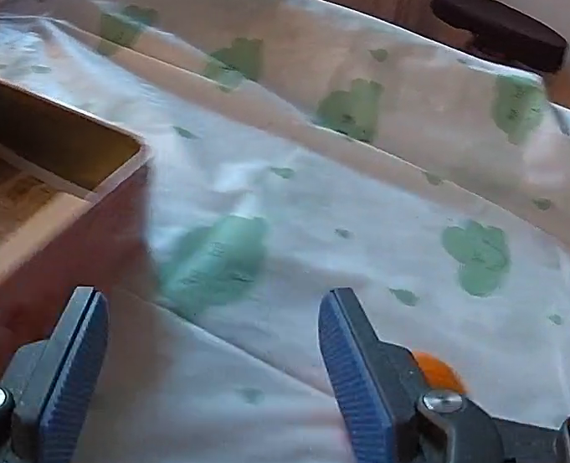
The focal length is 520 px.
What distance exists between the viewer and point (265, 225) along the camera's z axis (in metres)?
0.25

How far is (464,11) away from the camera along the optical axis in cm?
177.7

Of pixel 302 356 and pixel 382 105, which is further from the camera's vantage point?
pixel 382 105

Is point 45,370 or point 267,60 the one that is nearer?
point 45,370

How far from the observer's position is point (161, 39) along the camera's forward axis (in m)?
0.36

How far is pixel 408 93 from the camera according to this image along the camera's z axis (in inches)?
13.65

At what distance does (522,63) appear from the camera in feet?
5.87

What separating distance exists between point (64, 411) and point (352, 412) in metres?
0.05

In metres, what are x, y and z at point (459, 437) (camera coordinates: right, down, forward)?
(0.029, 0.034, 0.075)

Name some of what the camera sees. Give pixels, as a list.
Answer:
- loose orange (437, 372)

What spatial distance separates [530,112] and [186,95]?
0.808ft

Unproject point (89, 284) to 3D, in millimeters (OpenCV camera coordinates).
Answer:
(-75, 22, 187)

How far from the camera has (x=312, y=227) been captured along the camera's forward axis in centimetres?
26.3

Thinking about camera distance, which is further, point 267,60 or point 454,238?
point 267,60

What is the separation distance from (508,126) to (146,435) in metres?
0.30

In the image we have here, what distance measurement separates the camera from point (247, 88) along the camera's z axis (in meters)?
0.34

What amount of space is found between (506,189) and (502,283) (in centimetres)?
8.6

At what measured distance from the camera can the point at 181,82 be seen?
0.34 metres
